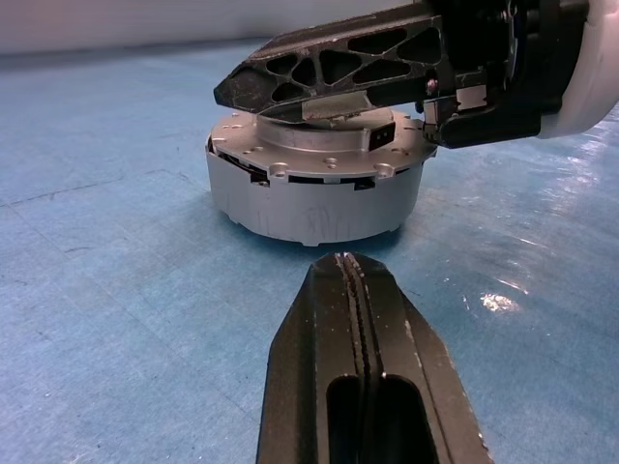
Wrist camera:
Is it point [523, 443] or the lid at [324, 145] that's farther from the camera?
the lid at [324, 145]
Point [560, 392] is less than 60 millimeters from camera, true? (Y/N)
N
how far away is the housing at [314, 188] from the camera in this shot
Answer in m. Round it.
0.14 meters
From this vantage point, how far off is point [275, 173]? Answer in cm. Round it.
14 centimeters
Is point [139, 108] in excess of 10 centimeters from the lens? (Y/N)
Y
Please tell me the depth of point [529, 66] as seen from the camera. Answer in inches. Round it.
4 inches
